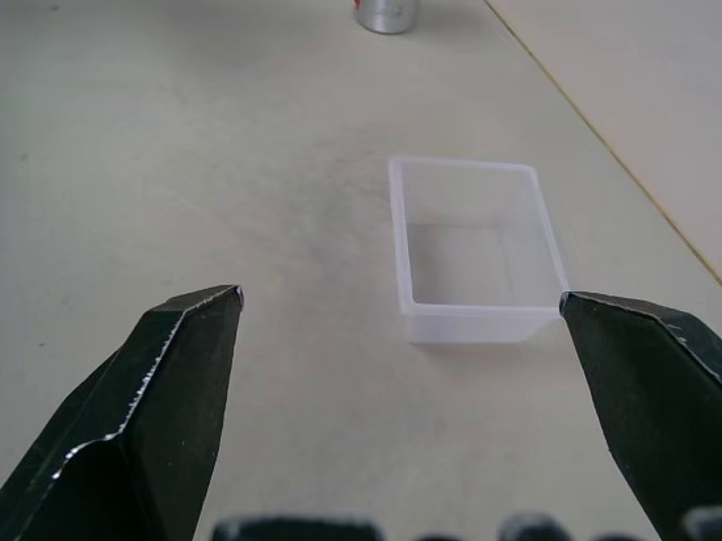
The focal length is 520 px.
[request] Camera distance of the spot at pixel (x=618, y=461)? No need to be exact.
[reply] 8 cm, roughly.
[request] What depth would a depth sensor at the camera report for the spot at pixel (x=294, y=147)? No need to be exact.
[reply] Looks like 30 cm.
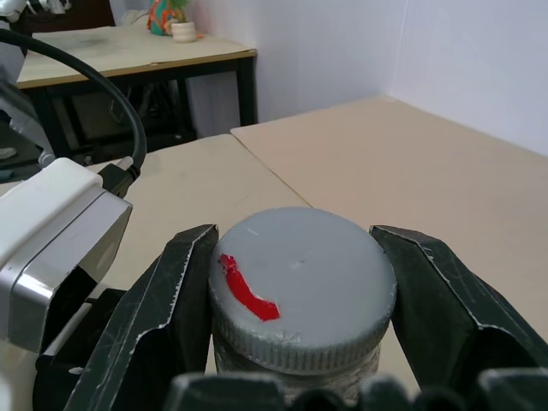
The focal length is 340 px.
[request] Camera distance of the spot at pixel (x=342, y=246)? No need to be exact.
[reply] 9 cm, roughly.
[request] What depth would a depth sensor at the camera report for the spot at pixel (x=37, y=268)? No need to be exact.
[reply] Looks like 8 cm.
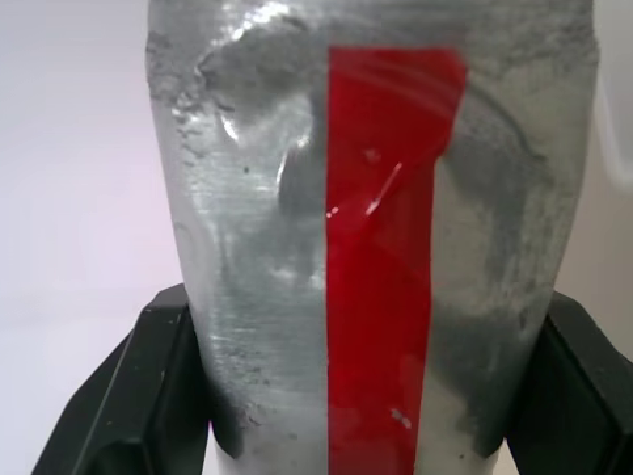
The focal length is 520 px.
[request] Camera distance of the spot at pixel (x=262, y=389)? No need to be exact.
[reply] 7 cm, roughly.
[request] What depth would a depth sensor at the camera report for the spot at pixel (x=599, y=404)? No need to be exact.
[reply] Looks like 6 cm.
